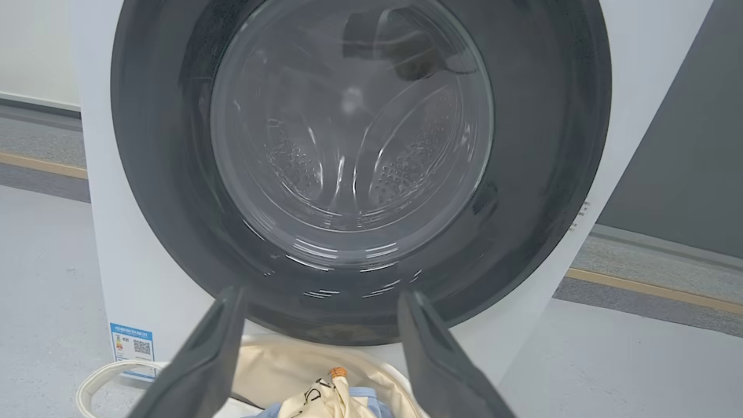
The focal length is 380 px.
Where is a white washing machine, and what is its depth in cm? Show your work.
Location: (362, 139)
Opposite edges: (89, 183), (616, 183)
Span in the image = 616 - 89 = 527 px
True span ≈ 62.6 cm
Distance from the camera = focal length · true span / span in the image = 380 · 62.6 / 527 = 45.1 cm
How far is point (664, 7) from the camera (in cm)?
33.5
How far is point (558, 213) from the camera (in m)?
0.397
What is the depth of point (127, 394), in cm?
62.4
